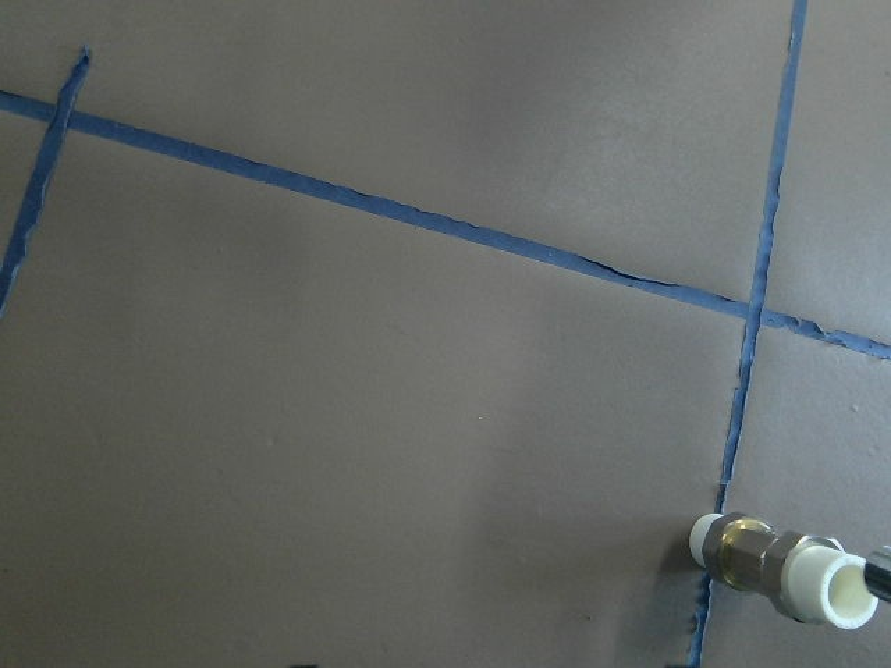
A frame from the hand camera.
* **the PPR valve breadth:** 0.035 metres
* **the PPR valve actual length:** 0.097 metres
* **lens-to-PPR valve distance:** 0.287 metres
